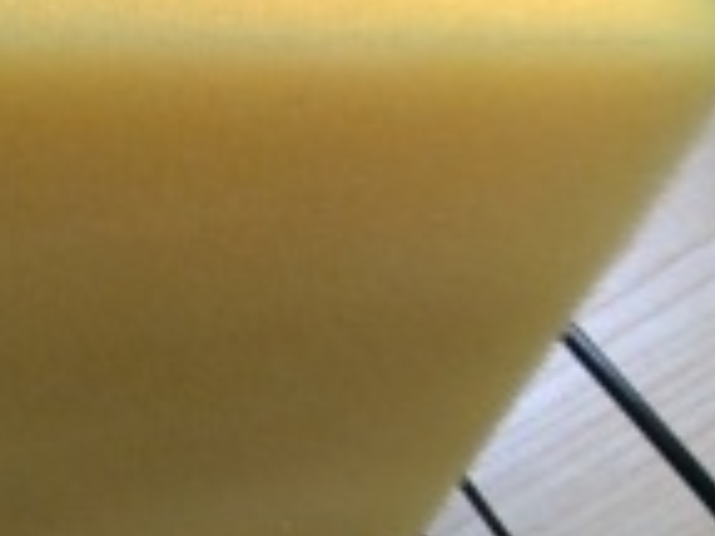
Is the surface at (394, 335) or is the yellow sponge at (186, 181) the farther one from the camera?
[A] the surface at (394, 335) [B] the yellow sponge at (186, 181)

A

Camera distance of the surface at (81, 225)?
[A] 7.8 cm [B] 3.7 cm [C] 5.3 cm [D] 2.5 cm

A

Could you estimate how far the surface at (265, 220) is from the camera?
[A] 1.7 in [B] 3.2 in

B

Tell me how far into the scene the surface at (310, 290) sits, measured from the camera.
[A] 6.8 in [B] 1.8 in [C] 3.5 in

C

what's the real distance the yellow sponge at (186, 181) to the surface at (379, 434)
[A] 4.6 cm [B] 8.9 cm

A

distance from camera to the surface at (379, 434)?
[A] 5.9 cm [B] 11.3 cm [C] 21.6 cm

B

